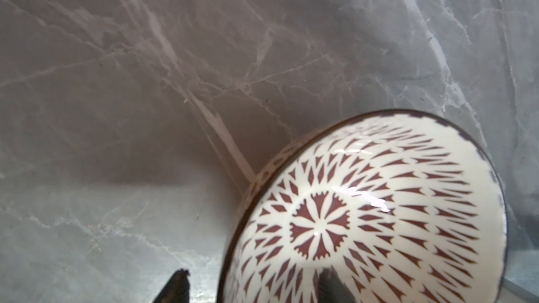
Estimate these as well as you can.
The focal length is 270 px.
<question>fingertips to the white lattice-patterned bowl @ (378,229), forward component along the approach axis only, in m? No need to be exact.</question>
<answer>0.04</answer>
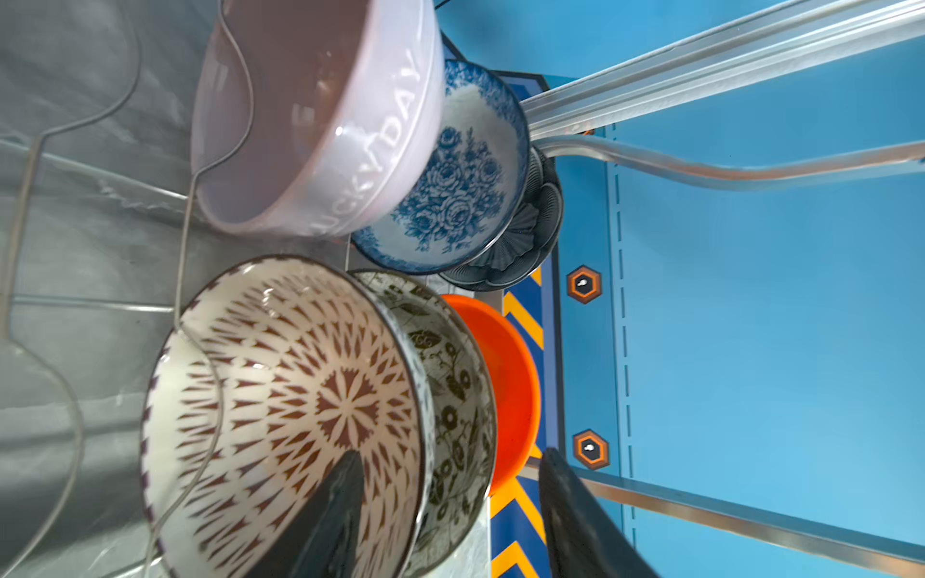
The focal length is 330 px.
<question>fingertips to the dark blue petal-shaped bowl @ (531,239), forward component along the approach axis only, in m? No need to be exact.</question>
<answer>0.20</answer>
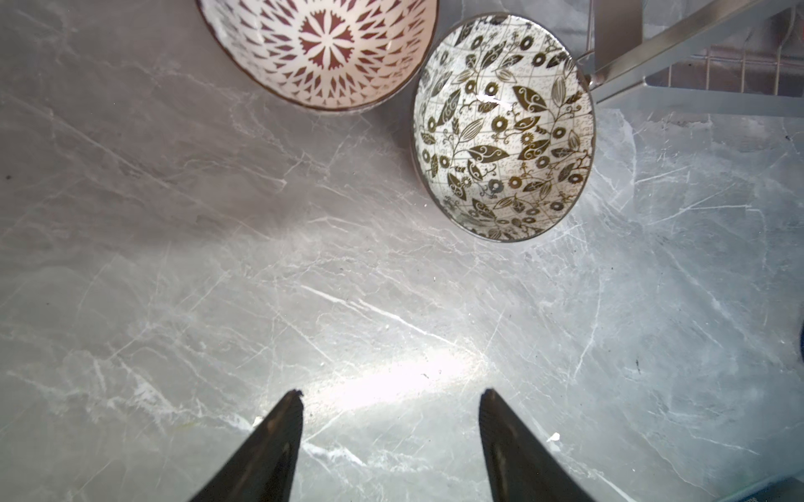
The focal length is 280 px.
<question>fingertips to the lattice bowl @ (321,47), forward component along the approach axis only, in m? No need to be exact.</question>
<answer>0.15</answer>
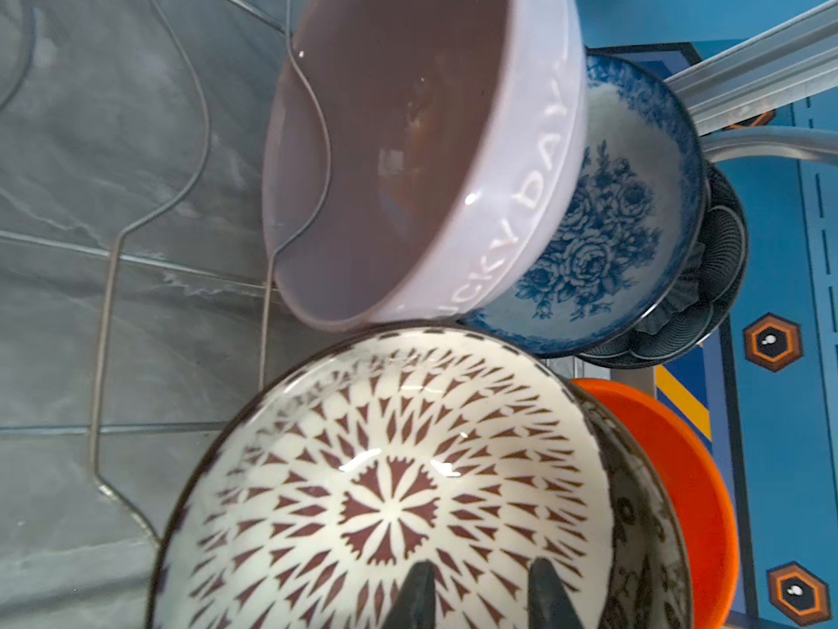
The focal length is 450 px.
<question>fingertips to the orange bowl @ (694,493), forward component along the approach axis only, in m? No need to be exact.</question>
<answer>0.07</answer>
